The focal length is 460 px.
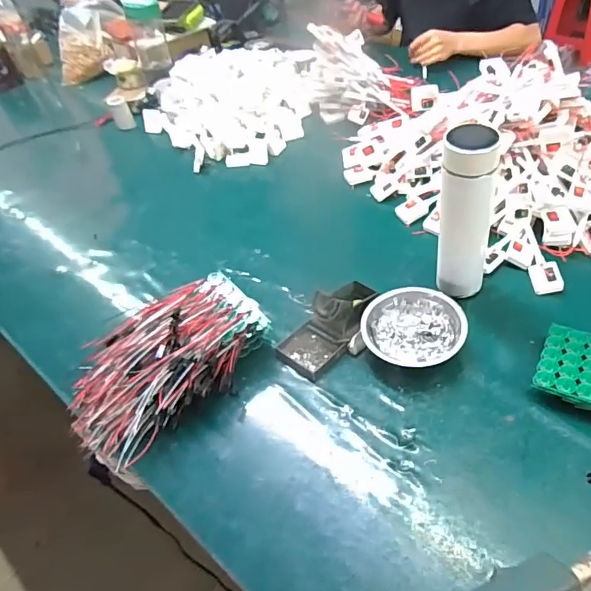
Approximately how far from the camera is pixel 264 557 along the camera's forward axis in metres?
0.438

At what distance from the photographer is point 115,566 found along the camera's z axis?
113.9 cm

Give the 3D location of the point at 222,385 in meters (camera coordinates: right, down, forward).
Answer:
(-0.085, 0.109, 0.575)

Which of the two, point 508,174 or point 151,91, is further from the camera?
point 151,91

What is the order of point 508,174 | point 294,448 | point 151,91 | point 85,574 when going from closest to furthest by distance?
point 294,448
point 508,174
point 85,574
point 151,91

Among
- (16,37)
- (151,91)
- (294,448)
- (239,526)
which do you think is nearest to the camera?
(239,526)

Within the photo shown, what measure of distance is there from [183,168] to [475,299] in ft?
2.278

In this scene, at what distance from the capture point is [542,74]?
0.798m

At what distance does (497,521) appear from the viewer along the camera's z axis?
16.47 inches

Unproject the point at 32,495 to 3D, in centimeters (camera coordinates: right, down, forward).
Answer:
(-69.3, 53.9, 134.7)

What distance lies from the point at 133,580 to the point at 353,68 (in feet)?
4.103

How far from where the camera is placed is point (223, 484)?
1.643ft

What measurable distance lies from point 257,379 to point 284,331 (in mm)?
81

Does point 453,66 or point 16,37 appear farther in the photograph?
point 16,37

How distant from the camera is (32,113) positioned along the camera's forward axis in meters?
1.513

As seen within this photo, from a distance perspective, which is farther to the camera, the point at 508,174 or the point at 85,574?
the point at 85,574

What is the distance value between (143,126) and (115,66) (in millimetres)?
302

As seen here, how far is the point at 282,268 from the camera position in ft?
2.443

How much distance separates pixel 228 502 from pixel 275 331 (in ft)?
0.761

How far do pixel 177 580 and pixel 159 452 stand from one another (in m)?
0.724

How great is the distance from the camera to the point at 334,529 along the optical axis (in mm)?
446

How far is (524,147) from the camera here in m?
0.728

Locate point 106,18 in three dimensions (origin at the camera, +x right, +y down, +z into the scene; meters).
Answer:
(-0.528, -0.793, 1.456)
